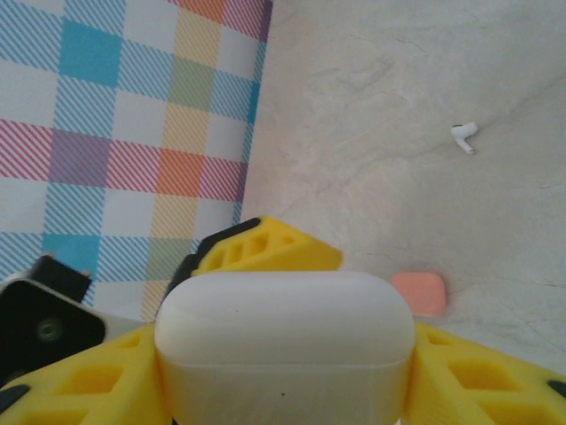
Is the pink case near (418, 292) further away from the camera than the spot at pixel (87, 252)? Yes or no? Answer: No
Of the spot at pixel (115, 253) and the white charging case near (283, 323), which sits deeper in the scene? Answer: The spot at pixel (115, 253) sits farther back.
the depth at the spot at pixel (405, 27)? Answer: About 41.6cm.
Distance from camera: which is greater, the spot at pixel (485, 186) or the spot at pixel (308, 210)? Answer: The spot at pixel (308, 210), it's more distant.
Between the spot at pixel (167, 242) and the spot at pixel (489, 193), which is at greater depth? Answer: The spot at pixel (167, 242), it's more distant.
What's the distance between the spot at pixel (167, 242) and the spot at pixel (405, 27)? Answer: They're about 54.6cm apart.
Kindly provide the distance between the pink case near (418, 292) and the spot at pixel (485, 186). Answer: That's roughly 12.3cm.
